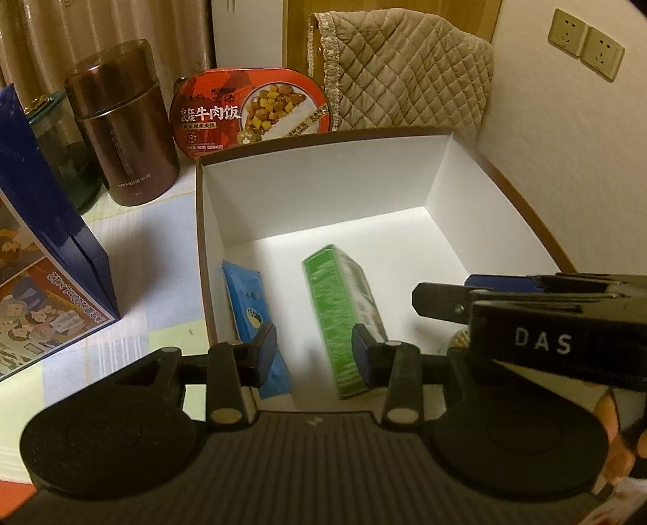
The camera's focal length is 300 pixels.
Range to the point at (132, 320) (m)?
0.250m, roughly.
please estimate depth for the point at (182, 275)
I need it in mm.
About 284mm.
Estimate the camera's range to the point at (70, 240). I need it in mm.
Estimated at 191mm.
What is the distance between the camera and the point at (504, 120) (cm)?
56.6cm from the camera.
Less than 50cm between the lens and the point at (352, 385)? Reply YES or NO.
YES
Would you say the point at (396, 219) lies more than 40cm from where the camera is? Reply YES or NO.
NO
